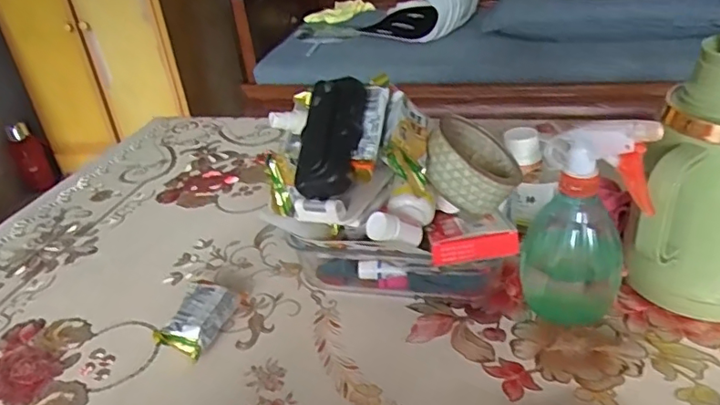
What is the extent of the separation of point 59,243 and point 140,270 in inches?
6.30

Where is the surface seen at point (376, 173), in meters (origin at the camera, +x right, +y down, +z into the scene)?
(0.015, -0.025, 0.485)

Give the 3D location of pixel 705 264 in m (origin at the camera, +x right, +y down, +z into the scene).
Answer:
(0.288, 0.052, 0.458)

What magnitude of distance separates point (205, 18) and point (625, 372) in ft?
5.498

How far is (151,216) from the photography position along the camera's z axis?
28.11 inches

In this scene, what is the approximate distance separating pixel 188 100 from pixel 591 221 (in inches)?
59.33

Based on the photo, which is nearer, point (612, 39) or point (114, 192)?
point (114, 192)

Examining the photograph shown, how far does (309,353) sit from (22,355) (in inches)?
10.89

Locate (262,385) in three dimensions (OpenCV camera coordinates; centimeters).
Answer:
(-8.2, 15.3, 46.2)

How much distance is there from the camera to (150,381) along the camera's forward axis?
1.569ft

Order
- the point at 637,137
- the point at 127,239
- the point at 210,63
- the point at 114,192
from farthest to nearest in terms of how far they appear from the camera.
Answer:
the point at 210,63, the point at 114,192, the point at 127,239, the point at 637,137

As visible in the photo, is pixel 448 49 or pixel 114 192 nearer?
pixel 114 192

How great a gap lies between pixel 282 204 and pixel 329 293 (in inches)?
4.47

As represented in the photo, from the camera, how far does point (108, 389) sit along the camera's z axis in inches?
18.80

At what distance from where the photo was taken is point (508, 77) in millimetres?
1375

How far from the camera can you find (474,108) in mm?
1396

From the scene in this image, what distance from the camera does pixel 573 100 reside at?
131.0 cm

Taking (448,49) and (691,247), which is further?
(448,49)

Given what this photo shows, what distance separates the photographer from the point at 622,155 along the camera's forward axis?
40.3 cm

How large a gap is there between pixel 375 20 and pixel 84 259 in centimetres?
132.2

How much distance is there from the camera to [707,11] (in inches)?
49.29

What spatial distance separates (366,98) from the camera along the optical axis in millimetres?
477

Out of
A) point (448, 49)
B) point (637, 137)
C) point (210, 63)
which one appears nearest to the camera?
point (637, 137)
